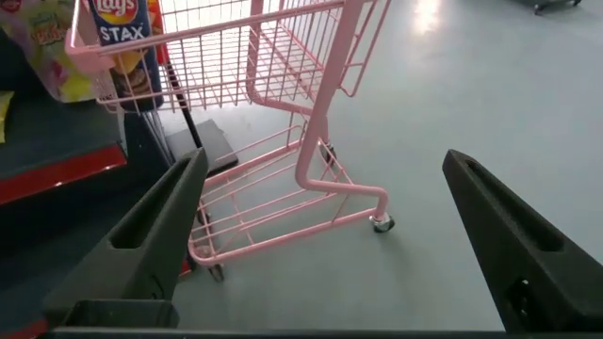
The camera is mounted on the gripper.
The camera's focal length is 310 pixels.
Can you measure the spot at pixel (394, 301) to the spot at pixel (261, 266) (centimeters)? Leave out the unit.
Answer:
41.6
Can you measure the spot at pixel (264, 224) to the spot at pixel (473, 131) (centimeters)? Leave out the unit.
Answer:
105.2
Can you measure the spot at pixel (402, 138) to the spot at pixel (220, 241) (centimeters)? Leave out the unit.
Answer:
88.6
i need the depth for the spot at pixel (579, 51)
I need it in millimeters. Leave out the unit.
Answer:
1905
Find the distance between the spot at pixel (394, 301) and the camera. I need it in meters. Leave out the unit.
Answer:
0.918
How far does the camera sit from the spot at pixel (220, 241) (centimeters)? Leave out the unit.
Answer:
99.5
